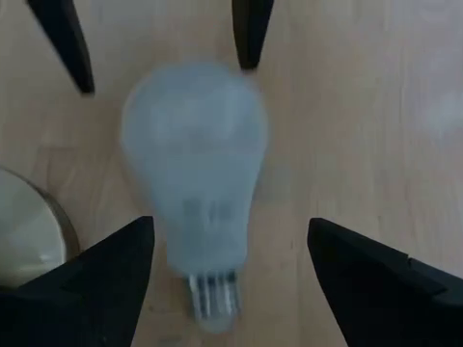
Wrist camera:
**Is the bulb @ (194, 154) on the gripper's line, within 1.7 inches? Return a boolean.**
True

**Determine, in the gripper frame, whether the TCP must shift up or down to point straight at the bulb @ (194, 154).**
up

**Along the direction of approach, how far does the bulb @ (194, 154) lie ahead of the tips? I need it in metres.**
0.009

